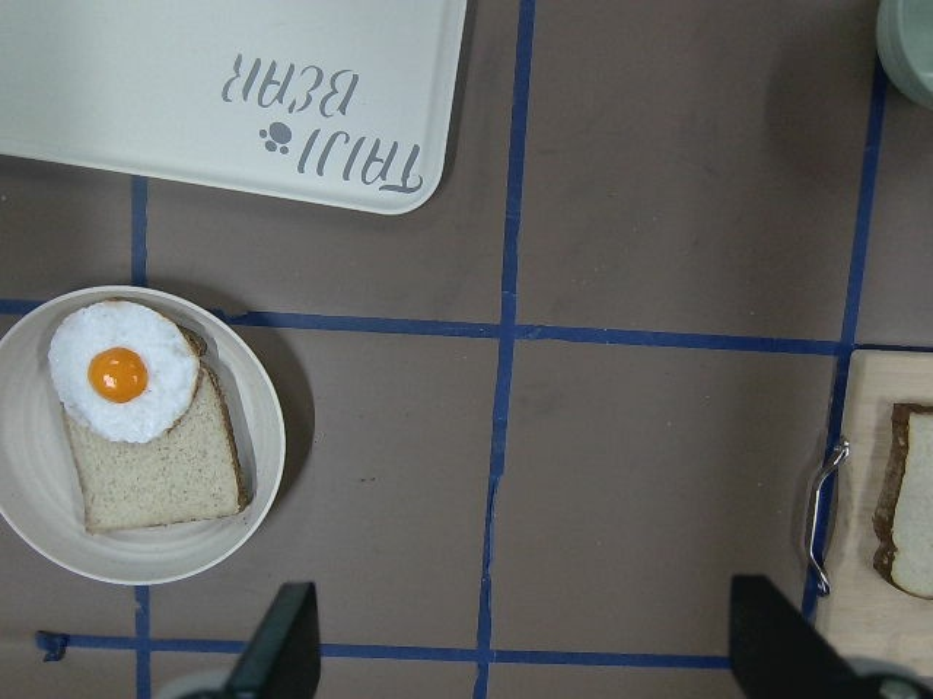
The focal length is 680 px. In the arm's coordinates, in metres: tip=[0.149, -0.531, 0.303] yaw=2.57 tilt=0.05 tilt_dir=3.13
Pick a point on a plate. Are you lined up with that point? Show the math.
Plate: at (40, 494)
Where the gripper would land: (470, 395)
Error right in the picture ≈ -0.294 m
Error up in the picture ≈ -0.057 m
Picture right, in the arm's axes = (cos(yaw), sin(yaw)) = (cos(2.57), sin(2.57)) = (-0.841, 0.541)
Picture up, in the arm's axes = (-sin(yaw), cos(yaw)) = (-0.541, -0.841)
Move = error right × picture right + error up × picture up = -0.294 × (-0.841, 0.541) + (-0.057) × (-0.541, -0.841) = (0.278, -0.111) m
Target = tip + move = (0.149, -0.531) + (0.278, -0.111) = (0.427, -0.642) m
Length of the move = √(0.278² + (-0.111)²) = 0.299 m
Lined up (within 0.02 m)? 0.299 ≥ 0.02, so no
